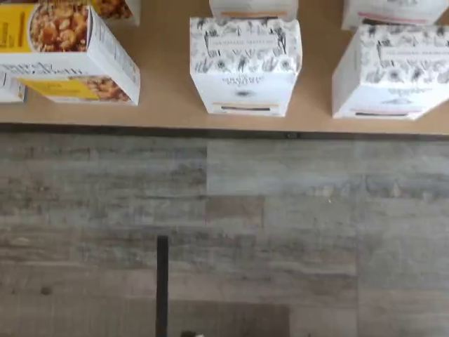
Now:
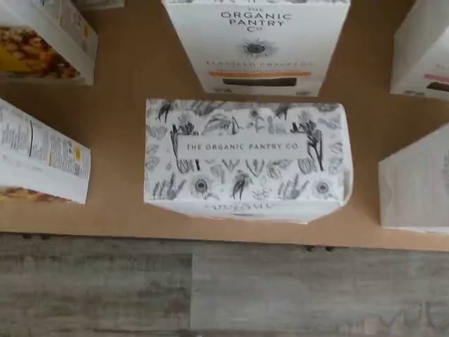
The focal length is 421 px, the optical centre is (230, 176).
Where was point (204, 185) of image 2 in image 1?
[222, 64]
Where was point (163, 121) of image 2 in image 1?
[200, 29]
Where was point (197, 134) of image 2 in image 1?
[219, 36]
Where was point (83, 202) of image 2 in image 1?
[136, 103]
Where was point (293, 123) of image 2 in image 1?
[270, 28]
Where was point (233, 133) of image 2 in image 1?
[238, 35]
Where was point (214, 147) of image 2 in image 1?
[228, 42]
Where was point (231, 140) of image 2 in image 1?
[237, 38]
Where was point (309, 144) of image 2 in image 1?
[278, 39]
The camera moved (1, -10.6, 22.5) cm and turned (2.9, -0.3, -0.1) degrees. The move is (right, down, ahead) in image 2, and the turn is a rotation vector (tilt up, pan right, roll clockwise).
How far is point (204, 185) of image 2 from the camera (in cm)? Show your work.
In image 1: (222, 64)
Lens distortion: small
With the camera's turn undone = (222, 64) rotated by (-2.9, 0.3, 0.1) degrees = (224, 87)
Disparity in y = 87 - 185 = -98 px
Pixels from centre = 87 - 176 = -89 px
Depth = (focal length * move down - pixels from centre * move ahead) / disparity = (421 * (-10.6) - (-89) * 22.5) / (-98) = (-4462.6 - (-2002.5)) / (-98) = -2460.1 / (-98) = 25.1 cm
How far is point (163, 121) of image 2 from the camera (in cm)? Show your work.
In image 1: (200, 29)
Lens distortion: small
With the camera's turn undone = (200, 29) rotated by (-2.9, 0.3, 0.1) degrees = (203, 53)
Disparity in y = 53 - 121 = -68 px
Pixels from centre = 53 - 176 = -123 px
Depth = (focal length * move down - pixels from centre * move ahead) / disparity = (421 * (-10.6) - (-123) * 22.5) / (-68) = (-4462.6 - (-2767.5)) / (-68) = -1695.1 / (-68) = 24.9 cm
